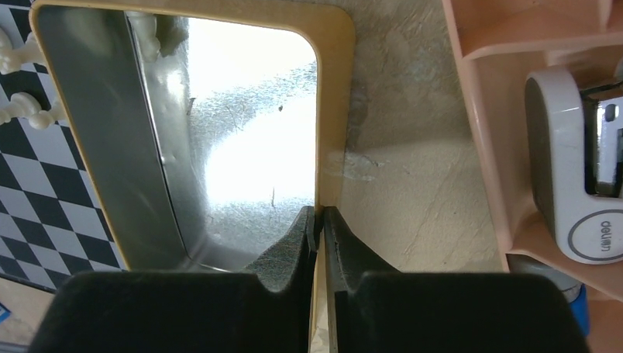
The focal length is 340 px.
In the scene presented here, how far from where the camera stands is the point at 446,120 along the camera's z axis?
0.494 ft

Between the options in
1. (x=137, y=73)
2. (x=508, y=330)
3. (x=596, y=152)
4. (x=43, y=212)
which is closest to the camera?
(x=508, y=330)

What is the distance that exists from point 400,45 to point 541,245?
0.096 m

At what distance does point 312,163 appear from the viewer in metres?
0.173

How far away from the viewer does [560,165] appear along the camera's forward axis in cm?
9.5

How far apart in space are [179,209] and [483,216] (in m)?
0.179

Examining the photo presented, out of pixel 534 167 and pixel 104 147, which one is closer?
pixel 534 167

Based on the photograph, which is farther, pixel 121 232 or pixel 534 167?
pixel 121 232

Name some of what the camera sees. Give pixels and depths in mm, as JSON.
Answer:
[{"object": "gold-rimmed tray", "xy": [328, 127], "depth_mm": 127}, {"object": "white stapler", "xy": [585, 165], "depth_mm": 97}]

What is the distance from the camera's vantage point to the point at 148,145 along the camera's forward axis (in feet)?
0.617

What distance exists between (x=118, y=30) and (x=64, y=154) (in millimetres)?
107

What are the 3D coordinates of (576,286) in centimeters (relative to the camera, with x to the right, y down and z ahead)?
(11.6, 4.8, 14.2)

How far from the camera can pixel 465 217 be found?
0.175m

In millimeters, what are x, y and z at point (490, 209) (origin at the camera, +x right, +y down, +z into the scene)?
(67, 12, 122)

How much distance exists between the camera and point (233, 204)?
20.4 centimetres

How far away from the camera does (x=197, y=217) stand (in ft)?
0.711

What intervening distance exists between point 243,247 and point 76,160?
12.0 cm

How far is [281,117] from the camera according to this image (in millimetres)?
165
